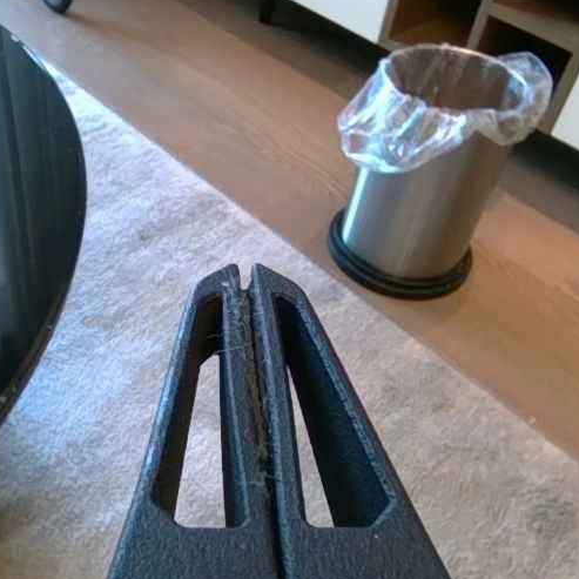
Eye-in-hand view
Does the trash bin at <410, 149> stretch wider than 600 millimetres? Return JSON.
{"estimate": false}
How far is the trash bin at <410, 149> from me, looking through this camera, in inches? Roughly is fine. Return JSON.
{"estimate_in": 37}
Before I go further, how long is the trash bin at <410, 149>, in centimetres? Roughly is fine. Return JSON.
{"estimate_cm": 36}
